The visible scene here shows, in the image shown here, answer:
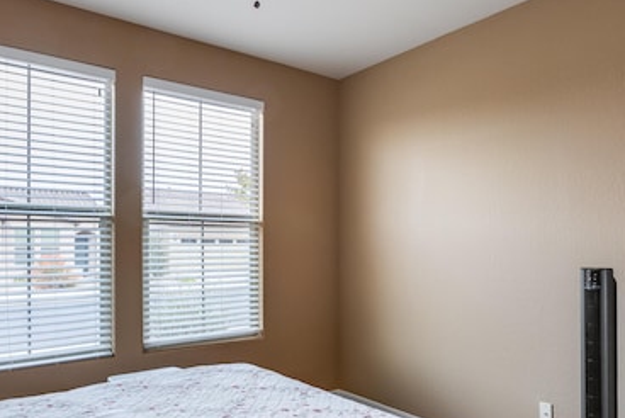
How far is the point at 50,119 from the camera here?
2979 mm

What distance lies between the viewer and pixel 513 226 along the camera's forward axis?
2.85 meters

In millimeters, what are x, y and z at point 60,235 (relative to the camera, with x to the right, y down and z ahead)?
(-1476, 166, 2948)

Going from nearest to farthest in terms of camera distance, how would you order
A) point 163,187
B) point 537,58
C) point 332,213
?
point 537,58
point 163,187
point 332,213

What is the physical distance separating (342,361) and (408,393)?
2.47ft

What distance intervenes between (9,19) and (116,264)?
4.82 ft

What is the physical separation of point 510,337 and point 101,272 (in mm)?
2530

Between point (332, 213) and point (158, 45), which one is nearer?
point (158, 45)

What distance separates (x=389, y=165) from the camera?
12.3 ft

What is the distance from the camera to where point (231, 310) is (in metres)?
3.56

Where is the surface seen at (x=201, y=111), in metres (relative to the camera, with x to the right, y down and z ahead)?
(-0.77, -0.67, 3.55)

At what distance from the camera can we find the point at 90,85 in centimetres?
314

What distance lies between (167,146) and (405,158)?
1.68m

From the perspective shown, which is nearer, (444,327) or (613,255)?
(613,255)

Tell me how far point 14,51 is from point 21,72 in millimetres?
108

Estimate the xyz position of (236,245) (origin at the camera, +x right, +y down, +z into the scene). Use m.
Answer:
(-0.56, 0.28, 3.65)

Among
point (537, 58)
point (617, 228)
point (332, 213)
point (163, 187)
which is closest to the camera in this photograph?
point (617, 228)

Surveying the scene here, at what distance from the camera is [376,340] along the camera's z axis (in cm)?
373

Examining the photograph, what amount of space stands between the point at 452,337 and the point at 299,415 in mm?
1674

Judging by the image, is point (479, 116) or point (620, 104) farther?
point (479, 116)

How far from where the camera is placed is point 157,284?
3261mm

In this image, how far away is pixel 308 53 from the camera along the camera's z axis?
3739mm

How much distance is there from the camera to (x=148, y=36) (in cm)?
334
